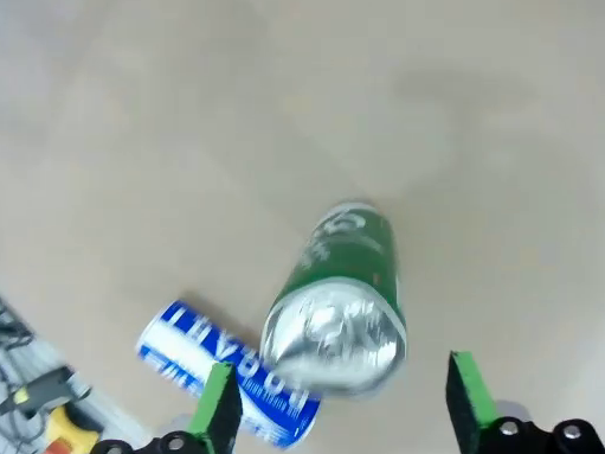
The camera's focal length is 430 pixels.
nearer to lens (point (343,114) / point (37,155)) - point (343,114)
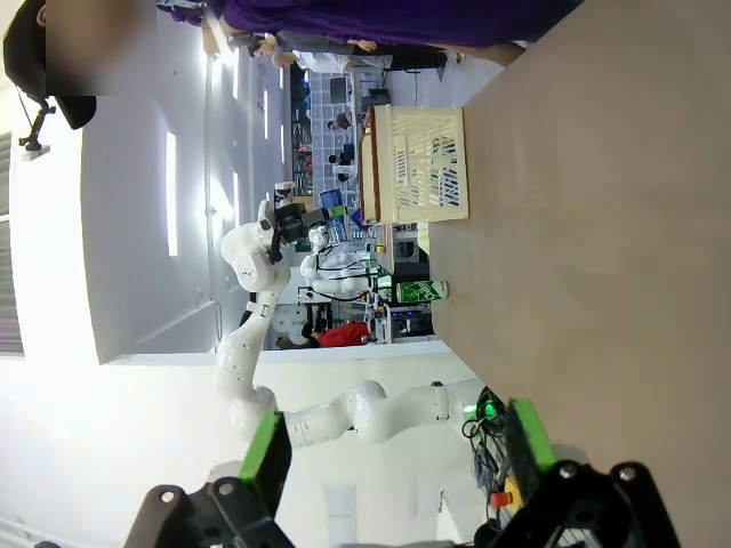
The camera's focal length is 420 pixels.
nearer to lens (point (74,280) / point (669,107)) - point (669,107)
